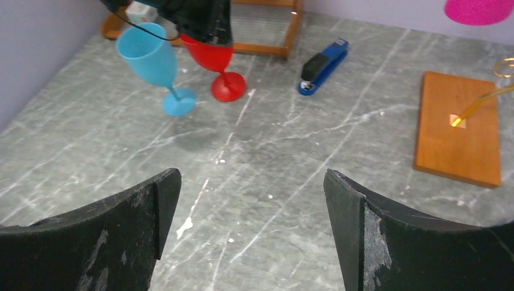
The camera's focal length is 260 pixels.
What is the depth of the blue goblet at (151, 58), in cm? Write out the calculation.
True size: about 18.4 cm
Opposite edges: (128, 28), (192, 109)
Apparent size = sqrt((192 - 128)^2 + (109 - 28)^2) = 103 px
Distance = focal length * true size / apparent size = 260 * 18.4 / 103 = 46.4 cm
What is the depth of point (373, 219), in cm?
8.4
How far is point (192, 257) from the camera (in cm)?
41.3
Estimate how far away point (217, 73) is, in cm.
59.6
